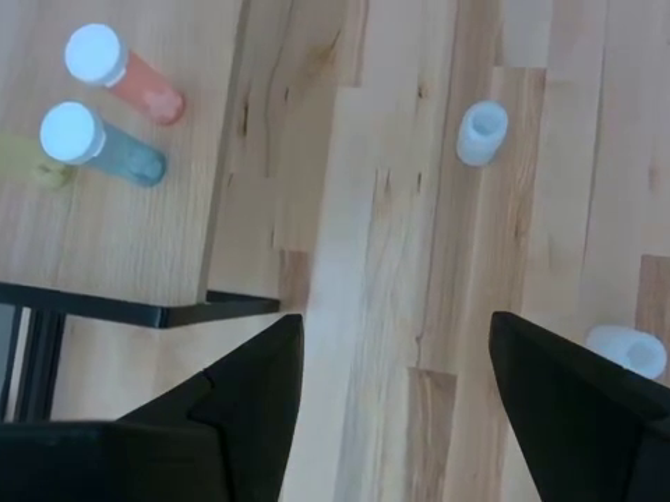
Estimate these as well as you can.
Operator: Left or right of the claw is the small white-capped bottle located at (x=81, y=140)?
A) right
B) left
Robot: B)
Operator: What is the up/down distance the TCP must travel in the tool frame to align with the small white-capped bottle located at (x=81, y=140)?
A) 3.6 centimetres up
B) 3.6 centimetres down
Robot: A)
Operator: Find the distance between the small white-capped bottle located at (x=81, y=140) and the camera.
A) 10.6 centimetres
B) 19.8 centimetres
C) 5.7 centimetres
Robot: B)
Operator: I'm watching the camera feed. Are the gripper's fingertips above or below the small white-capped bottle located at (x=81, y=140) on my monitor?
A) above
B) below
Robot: B)
